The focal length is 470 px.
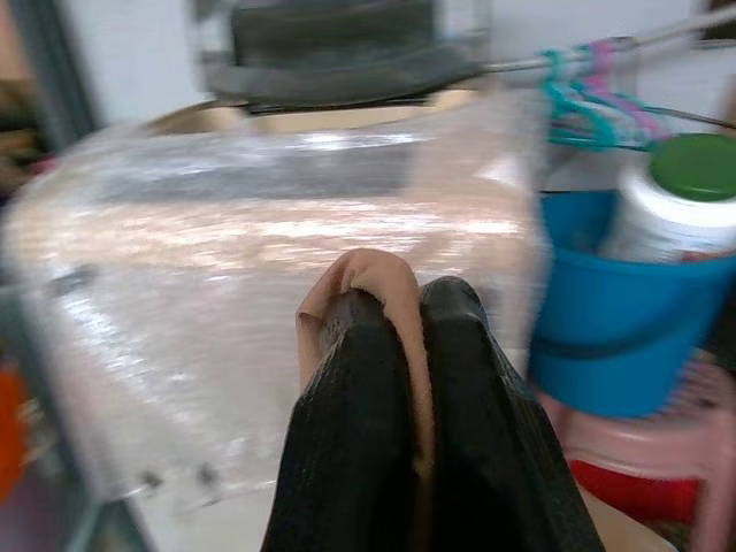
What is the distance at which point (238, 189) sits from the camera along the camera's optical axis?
0.396 m

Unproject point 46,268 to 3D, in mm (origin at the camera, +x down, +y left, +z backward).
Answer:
(0, 303, -442)

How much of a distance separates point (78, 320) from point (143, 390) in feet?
0.299

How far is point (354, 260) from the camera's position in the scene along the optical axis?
94 millimetres

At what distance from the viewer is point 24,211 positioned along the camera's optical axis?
1.445 ft

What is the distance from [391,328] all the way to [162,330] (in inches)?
15.62

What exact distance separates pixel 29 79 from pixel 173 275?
0.720 meters

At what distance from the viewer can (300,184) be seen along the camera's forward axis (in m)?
0.386

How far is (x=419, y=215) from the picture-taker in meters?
0.347

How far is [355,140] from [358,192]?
6.0 cm

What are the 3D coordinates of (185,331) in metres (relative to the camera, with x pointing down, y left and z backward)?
(0.055, 0.159, -0.411)

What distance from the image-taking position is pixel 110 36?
0.850 meters

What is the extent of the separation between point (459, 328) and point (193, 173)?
394mm

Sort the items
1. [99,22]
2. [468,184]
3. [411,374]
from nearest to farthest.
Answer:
1. [411,374]
2. [468,184]
3. [99,22]

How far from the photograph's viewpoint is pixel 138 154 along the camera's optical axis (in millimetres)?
454

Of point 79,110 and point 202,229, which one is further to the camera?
point 79,110

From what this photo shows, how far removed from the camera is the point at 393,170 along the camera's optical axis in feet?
1.225

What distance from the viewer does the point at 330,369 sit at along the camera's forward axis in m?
0.064

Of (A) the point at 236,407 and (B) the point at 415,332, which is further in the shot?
(A) the point at 236,407

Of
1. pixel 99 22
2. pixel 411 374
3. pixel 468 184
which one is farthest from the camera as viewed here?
pixel 99 22

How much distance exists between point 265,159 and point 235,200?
47 millimetres

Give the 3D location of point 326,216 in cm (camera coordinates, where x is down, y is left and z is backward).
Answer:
(-4.1, 3.2, -36.9)

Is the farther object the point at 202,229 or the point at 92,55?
the point at 92,55
